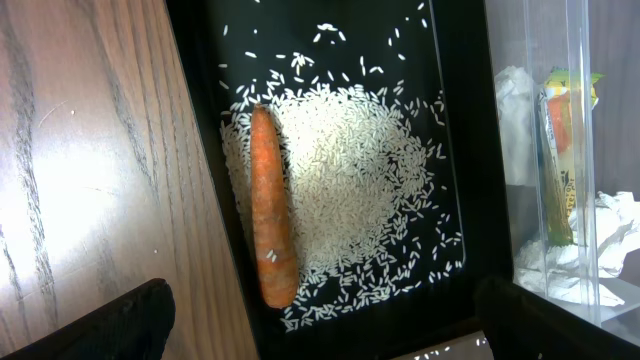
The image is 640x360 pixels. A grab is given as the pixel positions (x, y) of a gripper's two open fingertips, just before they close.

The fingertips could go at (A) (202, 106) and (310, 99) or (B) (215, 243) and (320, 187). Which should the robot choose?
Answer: B

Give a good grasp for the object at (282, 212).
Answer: [[233, 206], [299, 199]]

